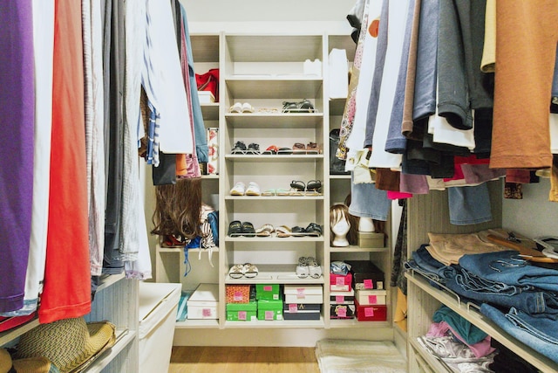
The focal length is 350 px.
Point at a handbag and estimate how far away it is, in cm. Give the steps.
Position in the image: (333, 159)
Opposite edges: (332, 129), (338, 174)
Span in pixels = √((338 - 332)² + (174 - 129)²) = 45 px
Actual span ≈ 27.2 cm
Distance = focal length × actual span / span in pixels = 350 × 27.2 / 45 = 211.6 cm
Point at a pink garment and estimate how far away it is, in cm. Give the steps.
Position in the image: (473, 348)
Opposite edges: (430, 326), (493, 351)
Span in pixels = √((493 - 430)² + (351 - 326)²) = 68 px
Actual span ≈ 27.1 cm
Distance = focal length × actual span / span in pixels = 350 × 27.1 / 68 = 139.5 cm
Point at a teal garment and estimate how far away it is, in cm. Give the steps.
Position in the image: (459, 325)
Opposite edges: (436, 311), (483, 339)
Span in pixels = √((483 - 436)² + (339 - 311)²) = 55 px
Actual span ≈ 22.3 cm
Distance = focal length × actual span / span in pixels = 350 × 22.3 / 55 = 141.9 cm
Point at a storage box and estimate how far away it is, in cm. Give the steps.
Position in the image: (213, 150)
Opposite edges: (213, 127), (213, 174)
Span in pixels = 174 - 127 = 47 px
Actual span ≈ 28.8 cm
Distance = focal length × actual span / span in pixels = 350 × 28.8 / 47 = 214.5 cm
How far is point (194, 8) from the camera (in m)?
2.341
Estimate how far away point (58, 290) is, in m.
0.846
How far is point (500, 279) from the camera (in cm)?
115.8
